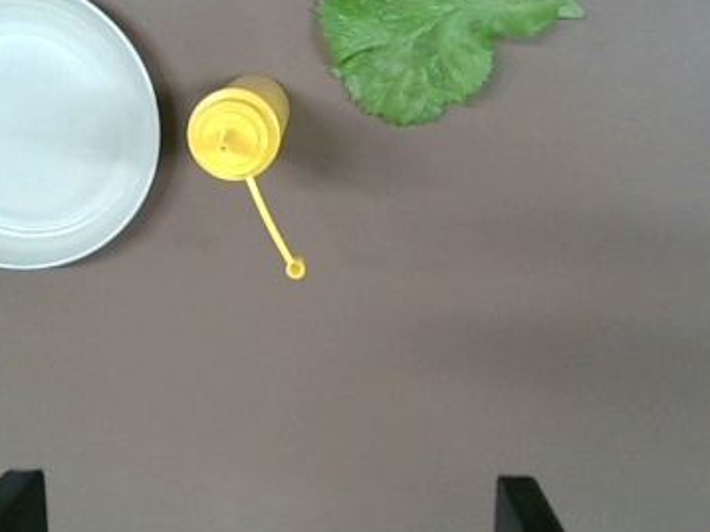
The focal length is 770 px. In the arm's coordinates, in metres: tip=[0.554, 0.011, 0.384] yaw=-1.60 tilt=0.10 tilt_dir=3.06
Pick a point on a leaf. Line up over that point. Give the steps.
Leaf: pixel (413, 26)
Going straight down, the gripper lands at: (310, 179)
Gap right in the image ≈ 0.070 m
Gap up in the image ≈ 0.103 m
Image right, in the arm's axes = (cos(yaw), sin(yaw)) = (cos(-1.60), sin(-1.60)) = (-0.029, -1.000)
Image up, in the arm's axes = (-sin(yaw), cos(yaw)) = (1.000, -0.029)
Move = gap right × image right + gap up × image up = 0.070 × (-0.029, -1.000) + 0.103 × (1.000, -0.029) = (0.101, -0.073) m
Target = tip + move = (0.554, 0.011) + (0.101, -0.073) = (0.655, -0.062) m
Length of the move = √(0.101² + (-0.073)²) = 0.125 m
Lined up already (within 0.02 m)? 0.125 ≥ 0.02, so no
